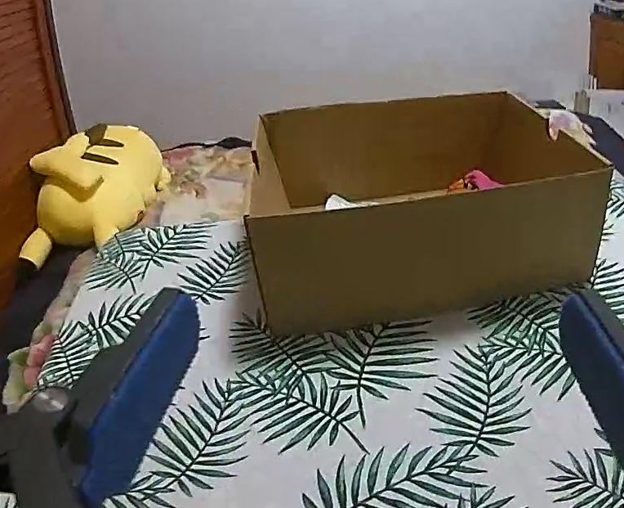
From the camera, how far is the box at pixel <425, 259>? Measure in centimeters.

39.6cm

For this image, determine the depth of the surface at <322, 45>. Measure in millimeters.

2026mm

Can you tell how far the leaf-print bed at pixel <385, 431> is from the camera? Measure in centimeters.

34.2cm

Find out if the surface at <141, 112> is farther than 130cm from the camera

Yep

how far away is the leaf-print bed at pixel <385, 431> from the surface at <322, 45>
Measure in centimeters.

196.7cm

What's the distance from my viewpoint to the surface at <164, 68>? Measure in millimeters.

2052mm

